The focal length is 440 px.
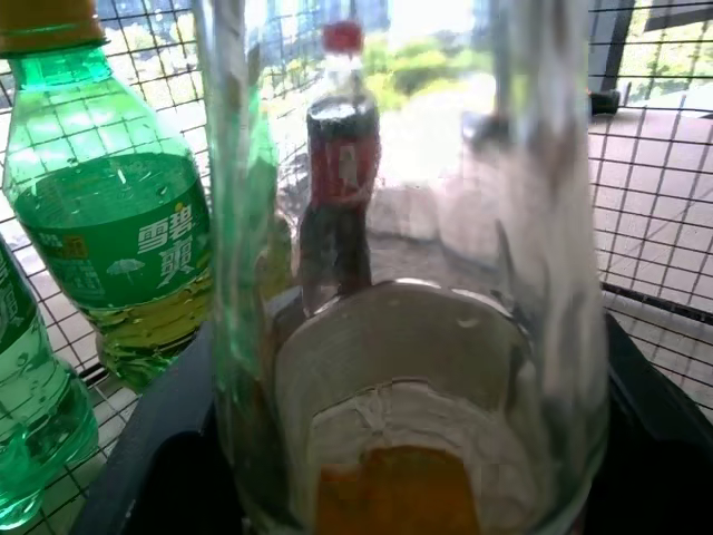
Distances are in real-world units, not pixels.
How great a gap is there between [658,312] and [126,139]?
0.256 m

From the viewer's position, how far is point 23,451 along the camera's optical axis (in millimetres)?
142

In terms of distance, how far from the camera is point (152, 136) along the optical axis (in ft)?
0.479

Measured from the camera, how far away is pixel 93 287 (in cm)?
14.4

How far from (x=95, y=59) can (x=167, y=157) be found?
0.115ft

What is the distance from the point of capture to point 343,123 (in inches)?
2.37

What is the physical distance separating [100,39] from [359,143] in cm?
12.1

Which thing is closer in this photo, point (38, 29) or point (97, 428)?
point (38, 29)

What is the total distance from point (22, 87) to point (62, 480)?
140 millimetres

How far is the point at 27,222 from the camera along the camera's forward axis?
135 millimetres

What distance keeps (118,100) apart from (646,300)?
0.262 meters

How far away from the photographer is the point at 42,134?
0.428ft

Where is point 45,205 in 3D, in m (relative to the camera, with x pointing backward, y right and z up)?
(-0.131, -0.095, 0.019)

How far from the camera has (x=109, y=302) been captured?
14.8 centimetres

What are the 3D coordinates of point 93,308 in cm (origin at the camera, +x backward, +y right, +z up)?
(-15.0, -9.2, -1.4)

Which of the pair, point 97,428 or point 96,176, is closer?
point 96,176

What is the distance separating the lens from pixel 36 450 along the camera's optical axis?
145 mm

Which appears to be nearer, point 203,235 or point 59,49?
point 59,49

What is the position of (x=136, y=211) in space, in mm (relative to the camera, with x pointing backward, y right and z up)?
(-138, -70, 18)

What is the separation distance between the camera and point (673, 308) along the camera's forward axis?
229 millimetres
